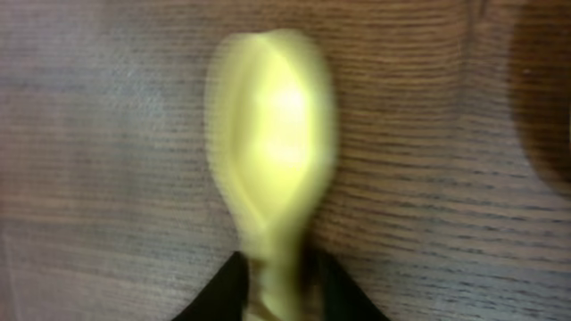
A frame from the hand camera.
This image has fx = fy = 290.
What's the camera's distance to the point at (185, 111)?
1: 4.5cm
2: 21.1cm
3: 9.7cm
3: 9.7cm
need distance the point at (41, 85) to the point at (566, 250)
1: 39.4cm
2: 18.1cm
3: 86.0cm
2: 18.1cm
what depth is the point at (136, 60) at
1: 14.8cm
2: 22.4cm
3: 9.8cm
3: 9.8cm
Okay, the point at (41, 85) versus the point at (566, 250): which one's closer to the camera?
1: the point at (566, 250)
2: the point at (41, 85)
1: the point at (566, 250)
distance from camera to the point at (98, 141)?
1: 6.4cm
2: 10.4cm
2: 10.4cm
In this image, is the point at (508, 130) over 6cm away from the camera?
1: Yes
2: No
1: Yes
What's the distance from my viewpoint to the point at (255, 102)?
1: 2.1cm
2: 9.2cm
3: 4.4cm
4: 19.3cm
2: 9.2cm
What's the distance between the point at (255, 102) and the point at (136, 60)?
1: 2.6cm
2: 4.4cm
2: 4.4cm
